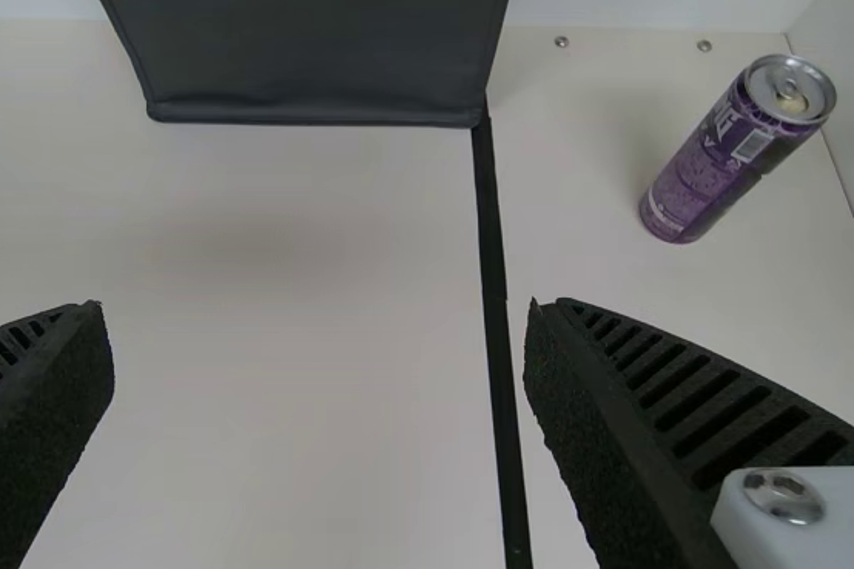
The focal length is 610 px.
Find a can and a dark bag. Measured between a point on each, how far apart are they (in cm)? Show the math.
Can: at (777, 105), depth ≈ 36.7 cm
Dark bag: at (256, 16), depth ≈ 44.5 cm
Offset across the image ≈ 34.4 cm
Depth offset = 44.5 − 36.7 = 7.8 cm
Total distance = √(offset across the image² + depth offset²) = √(34.4² + 7.8²) = 35.3 cm
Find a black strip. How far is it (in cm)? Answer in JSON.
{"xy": [520, 542], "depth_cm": 39.7}
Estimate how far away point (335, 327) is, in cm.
46.0
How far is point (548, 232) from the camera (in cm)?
49.8
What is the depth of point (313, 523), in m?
0.40
